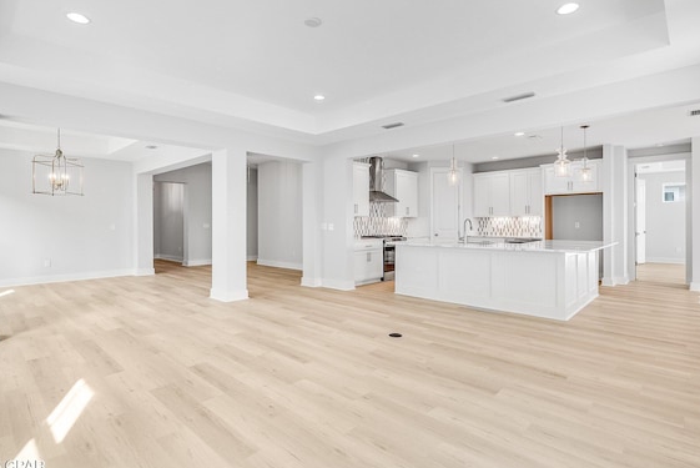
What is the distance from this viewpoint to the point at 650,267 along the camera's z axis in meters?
9.88

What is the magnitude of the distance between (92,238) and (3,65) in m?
5.65

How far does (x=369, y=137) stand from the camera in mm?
6437

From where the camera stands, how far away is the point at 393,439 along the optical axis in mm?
2157

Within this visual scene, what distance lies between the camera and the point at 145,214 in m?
8.92

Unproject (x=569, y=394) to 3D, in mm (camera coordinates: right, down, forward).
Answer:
(1569, 1147, 2694)

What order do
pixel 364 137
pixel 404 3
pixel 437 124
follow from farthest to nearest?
pixel 364 137 > pixel 437 124 > pixel 404 3

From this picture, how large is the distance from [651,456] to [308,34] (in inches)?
154

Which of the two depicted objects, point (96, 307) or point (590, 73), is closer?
point (590, 73)

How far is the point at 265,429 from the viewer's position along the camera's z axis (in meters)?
2.28

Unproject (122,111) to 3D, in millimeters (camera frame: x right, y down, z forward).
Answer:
(-2846, -1538, 4701)

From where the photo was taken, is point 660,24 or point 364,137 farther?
point 364,137

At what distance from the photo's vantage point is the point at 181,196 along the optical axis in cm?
1183

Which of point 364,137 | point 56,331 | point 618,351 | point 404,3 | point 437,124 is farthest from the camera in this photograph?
point 364,137

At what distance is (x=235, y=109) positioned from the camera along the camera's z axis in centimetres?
526

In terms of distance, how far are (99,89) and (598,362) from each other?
566cm

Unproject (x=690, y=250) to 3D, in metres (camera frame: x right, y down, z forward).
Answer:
(6.37, 0.30, 6.95)

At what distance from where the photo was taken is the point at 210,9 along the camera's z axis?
9.98 ft

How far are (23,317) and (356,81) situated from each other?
526 cm

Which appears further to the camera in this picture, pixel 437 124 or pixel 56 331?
pixel 437 124

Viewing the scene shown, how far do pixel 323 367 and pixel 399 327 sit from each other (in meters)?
1.43

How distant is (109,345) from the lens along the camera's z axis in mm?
3847

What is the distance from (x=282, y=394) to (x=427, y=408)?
1.02 m
